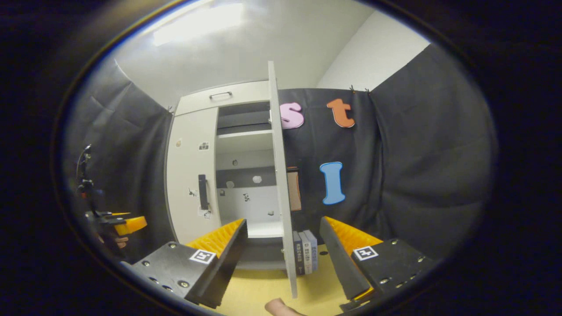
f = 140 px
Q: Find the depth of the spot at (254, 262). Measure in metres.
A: 0.535
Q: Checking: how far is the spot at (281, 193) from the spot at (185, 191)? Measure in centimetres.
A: 47.3
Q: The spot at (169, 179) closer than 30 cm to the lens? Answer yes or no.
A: No.
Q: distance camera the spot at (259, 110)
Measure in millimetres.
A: 655
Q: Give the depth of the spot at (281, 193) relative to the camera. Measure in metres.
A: 0.245
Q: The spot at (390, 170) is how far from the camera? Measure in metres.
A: 0.794
